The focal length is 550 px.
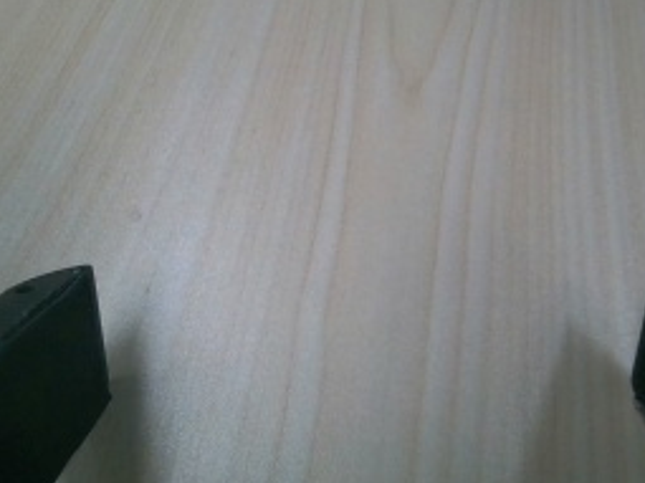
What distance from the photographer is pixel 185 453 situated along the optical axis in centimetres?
9.3

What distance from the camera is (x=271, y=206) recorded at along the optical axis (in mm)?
116

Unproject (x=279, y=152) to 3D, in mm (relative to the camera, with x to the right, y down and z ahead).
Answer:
(-10, -20, 122)

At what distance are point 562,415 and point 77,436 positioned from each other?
0.080m

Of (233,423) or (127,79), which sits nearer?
(233,423)

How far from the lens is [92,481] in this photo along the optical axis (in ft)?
0.297

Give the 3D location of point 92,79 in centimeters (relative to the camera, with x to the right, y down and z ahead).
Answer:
(-5.5, -3.9, 13.1)

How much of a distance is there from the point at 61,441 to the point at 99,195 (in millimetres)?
58

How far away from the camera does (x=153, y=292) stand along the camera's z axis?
0.349 feet

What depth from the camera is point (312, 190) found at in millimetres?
118

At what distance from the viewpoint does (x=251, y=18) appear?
0.464ft

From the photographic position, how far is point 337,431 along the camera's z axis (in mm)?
95

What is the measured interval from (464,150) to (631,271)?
4.2cm

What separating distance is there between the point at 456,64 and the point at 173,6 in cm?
7.4

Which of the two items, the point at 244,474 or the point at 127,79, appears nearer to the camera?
the point at 244,474

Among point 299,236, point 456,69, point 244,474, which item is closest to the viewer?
point 244,474

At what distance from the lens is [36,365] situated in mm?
67

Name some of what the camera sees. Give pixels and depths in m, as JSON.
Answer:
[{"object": "smooth wooden table", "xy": [347, 175], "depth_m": 0.120}]
